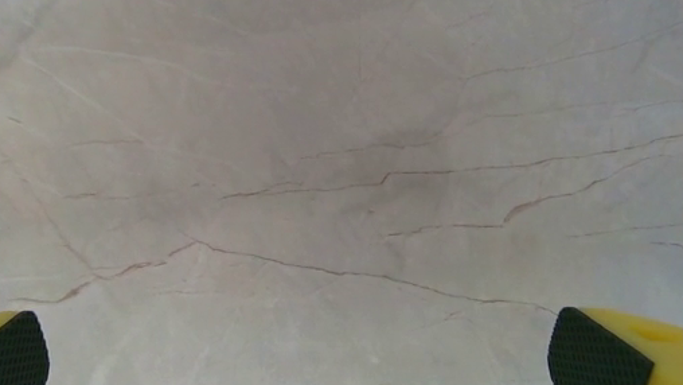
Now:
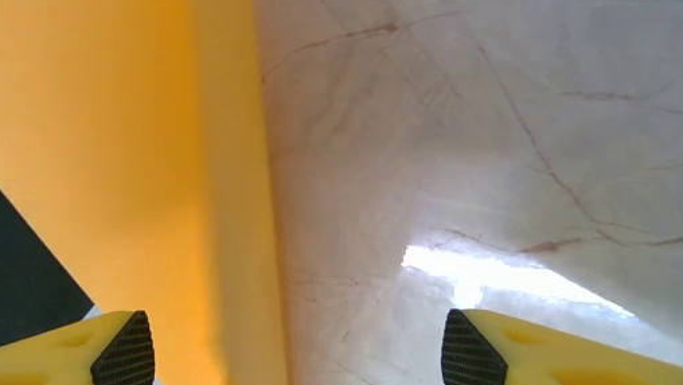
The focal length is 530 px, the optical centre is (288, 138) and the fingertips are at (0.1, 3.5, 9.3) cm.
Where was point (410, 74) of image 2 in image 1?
out of view
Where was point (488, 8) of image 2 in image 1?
[24, 157]
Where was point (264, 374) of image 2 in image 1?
out of view
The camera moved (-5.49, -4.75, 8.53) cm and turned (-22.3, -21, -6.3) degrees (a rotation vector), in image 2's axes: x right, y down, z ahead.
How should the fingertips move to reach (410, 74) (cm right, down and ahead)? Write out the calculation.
In image 1: out of view, so can't triangulate
Depth by eye ~ 11.0 cm
Right of the camera = (x - centre x) * depth / focal length = (410 - 288) * 11.0 / 530 = 2.5 cm
Down from the camera = (y - centre y) * depth / focal length = (74 - 138) * 11.0 / 530 = -1.3 cm
From the fingertips = (right, down, depth) - fingertips = (2.5, -1.3, 11.0) - (0.1, 3.5, 9.3) = (2.4, -4.8, 1.7) cm
Between the fingers? no
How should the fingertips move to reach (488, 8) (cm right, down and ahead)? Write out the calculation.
In image 1: (24, 157)
Lens distortion: small
Corrected for the turn = (24, 157) rotated by (22.3, 21, 6.3) degrees = (240, -68)
Shift in x = 240 - 488 = -248 px
Pixels from centre = 240 - 288 = -48 px
Depth = (focal length * move right - pixels from centre * move ahead) / shift = (530 * (-5.49) - (-48) * 8.53) / (-248) = (-2909.7 - (-409.44)) / (-248) = -2500.26 / (-248) = 10.1 cm
Right of the camera = (x - centre x) * depth / focal length = (488 - 288) * 10.1 / 530 = 3.8 cm
Down from the camera = (y - centre y) * depth / focal length = (8 - 138) * 10.1 / 530 = -2.5 cm
From the fingertips = (right, down, depth) - fingertips = (3.8, -2.5, 10.1) - (0.1, 3.5, 9.3) = (3.7, -6.0, 0.8) cm
Between the fingers? no
